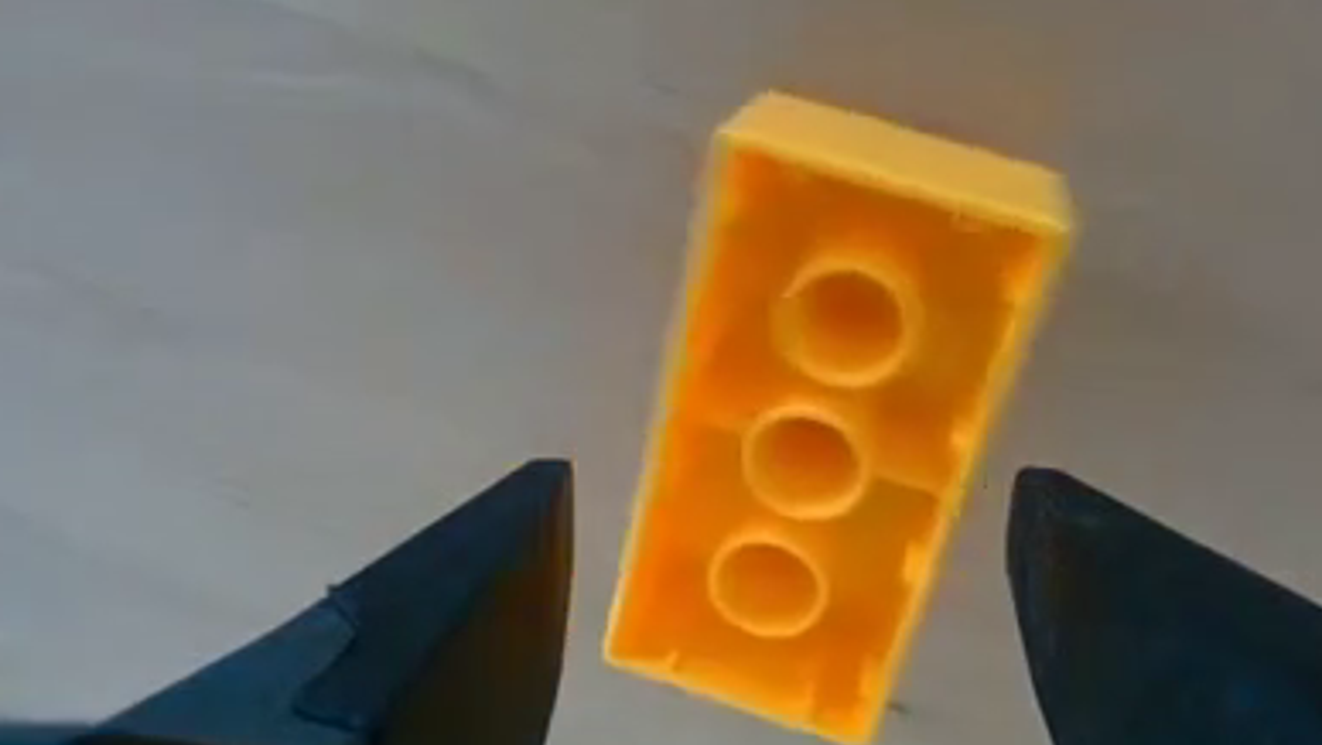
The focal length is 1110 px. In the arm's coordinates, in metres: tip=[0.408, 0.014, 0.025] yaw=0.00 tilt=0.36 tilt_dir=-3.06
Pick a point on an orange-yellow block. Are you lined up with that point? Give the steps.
Orange-yellow block: at (831, 463)
Going straight down, the gripper lands at: (799, 514)
Error right in the picture ≈ 0.004 m
Error up in the picture ≈ 0.010 m
Picture right, in the arm's axes = (cos(yaw), sin(yaw)) = (cos(0.00), sin(0.00)) = (1.000, 0.000)
Picture up, in the arm's axes = (-sin(yaw), cos(yaw)) = (0.000, 1.000)
Move = error right * picture right + error up * picture up = 0.004 * (1.000, 0.000) + 0.010 * (0.000, 1.000) = (0.004, 0.010) m
Target = tip + move = (0.408, 0.014) + (0.004, 0.010) = (0.412, 0.024) m
Length of the move = sqrt(0.004^2 + 0.010^2) = 0.011 m
Lined up (within 0.02 m)? 0.011 < 0.02, so yes
